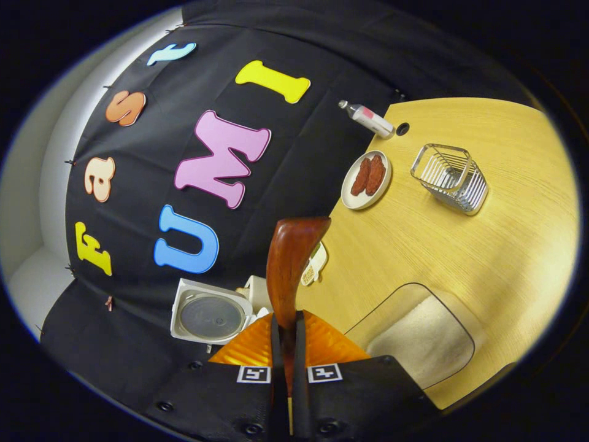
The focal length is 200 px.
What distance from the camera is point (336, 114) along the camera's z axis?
66.2 cm

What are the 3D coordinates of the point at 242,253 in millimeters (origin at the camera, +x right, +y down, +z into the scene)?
(-223, 157, 814)

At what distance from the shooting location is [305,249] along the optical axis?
0.097 meters

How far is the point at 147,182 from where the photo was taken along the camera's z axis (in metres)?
0.630

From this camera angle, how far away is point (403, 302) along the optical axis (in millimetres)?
289

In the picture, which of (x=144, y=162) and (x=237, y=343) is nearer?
(x=237, y=343)

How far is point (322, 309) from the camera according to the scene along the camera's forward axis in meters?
0.508

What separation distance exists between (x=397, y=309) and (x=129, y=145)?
109.3cm

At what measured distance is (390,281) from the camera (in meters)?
0.345

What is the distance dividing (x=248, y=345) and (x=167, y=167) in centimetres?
79.3

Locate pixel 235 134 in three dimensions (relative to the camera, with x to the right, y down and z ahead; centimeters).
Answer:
(-21.4, -36.6, 64.3)

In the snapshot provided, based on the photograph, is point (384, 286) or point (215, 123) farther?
point (215, 123)

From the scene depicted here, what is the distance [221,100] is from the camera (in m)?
0.583

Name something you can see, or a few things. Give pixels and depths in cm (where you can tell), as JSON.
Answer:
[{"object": "small bottle", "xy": [368, 118], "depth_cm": 45.0}, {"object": "wire chopstick holder", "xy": [451, 178]}, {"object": "open rice cooker", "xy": [208, 316], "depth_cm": 44.8}, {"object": "spoon", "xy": [291, 258], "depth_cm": 9.7}]

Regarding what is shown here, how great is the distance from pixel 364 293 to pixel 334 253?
206 millimetres

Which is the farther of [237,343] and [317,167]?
[317,167]

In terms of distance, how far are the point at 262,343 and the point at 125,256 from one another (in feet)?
3.407

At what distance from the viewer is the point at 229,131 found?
0.633m
